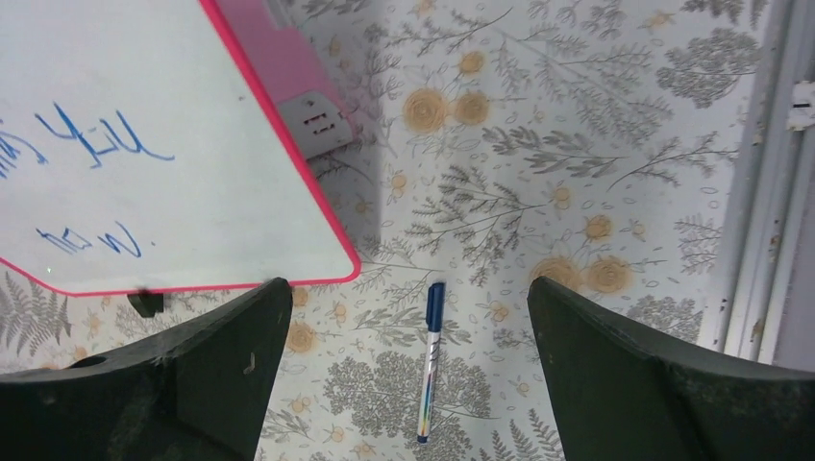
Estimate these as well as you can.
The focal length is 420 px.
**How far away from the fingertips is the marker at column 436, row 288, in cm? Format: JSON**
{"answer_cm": 21.4}

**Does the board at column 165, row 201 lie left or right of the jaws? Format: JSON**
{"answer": "left"}

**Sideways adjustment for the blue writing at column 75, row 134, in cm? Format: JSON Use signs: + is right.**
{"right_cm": -20.9}

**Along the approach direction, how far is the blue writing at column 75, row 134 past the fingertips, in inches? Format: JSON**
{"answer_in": 5.1}

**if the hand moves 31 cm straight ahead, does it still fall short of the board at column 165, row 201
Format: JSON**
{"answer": false}

